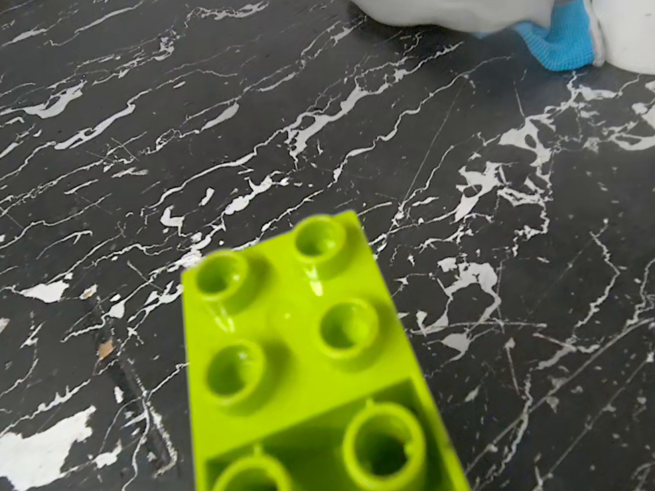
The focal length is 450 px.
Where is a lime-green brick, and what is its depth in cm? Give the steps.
Location: (278, 431)
Edge pixels: (192, 443), (413, 352)
Apparent size = √((413 − 192)² + (443 − 352)²) = 239 px
True size ≈ 3.2 cm
Distance from the camera = focal length × true size ÷ apparent size = 450 × 3.2 ÷ 239 = 6.0 cm
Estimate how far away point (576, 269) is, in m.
0.179
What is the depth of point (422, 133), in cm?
23.6
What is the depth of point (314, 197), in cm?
21.8
